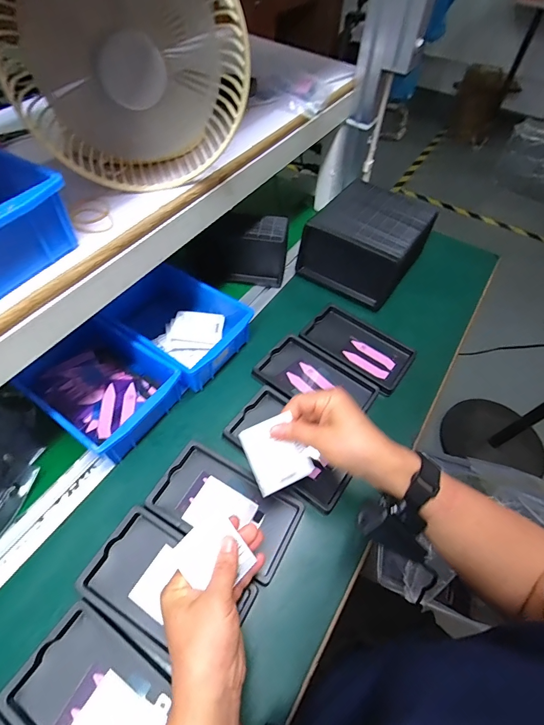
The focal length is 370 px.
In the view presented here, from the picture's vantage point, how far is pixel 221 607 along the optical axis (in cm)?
28.4

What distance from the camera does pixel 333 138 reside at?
0.655 metres

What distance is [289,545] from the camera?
404 mm

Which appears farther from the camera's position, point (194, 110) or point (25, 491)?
point (25, 491)

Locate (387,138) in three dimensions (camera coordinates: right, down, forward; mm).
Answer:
(730, -1419, 2343)

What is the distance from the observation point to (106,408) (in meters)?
0.473

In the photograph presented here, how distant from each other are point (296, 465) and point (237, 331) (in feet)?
0.671

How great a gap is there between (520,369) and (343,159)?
0.818 m

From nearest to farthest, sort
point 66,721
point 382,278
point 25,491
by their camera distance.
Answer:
point 66,721 → point 25,491 → point 382,278

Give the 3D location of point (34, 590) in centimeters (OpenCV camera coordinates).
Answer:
(-24.6, 23.6, 38.3)

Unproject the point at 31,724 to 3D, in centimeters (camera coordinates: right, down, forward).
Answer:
(-20.3, 30.7, 31.4)

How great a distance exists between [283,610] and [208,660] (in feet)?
0.409

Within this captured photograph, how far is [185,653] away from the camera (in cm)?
26.8

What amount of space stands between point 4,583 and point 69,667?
0.111 m

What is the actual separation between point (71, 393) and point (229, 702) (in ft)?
1.233

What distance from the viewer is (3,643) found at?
35.2 cm

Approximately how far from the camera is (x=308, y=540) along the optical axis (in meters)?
0.409

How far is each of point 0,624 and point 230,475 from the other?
26.0 centimetres

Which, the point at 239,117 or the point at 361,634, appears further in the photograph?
the point at 361,634

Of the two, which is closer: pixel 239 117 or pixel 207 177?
pixel 239 117

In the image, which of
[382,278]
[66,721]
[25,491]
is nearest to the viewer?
[66,721]

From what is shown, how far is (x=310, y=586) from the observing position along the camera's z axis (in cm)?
38.5

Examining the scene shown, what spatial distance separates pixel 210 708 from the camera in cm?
25.8
